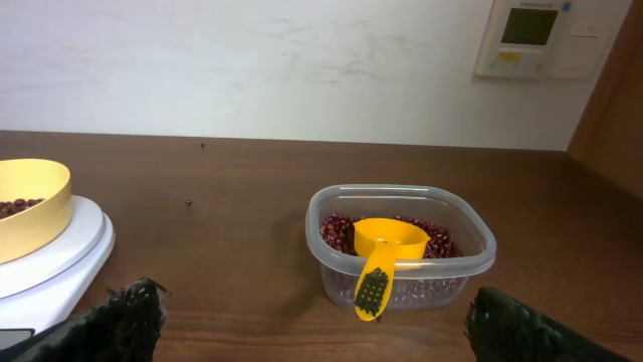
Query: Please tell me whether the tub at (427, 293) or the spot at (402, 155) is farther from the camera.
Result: The spot at (402, 155) is the farther one.
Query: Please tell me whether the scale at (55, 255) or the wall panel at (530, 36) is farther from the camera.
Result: The wall panel is the farther one.
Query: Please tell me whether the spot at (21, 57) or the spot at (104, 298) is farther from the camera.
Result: The spot at (21, 57) is the farther one.
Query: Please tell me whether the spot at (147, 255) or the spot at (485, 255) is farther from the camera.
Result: The spot at (147, 255) is the farther one.
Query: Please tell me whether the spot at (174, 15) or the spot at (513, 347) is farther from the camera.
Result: The spot at (174, 15) is the farther one.
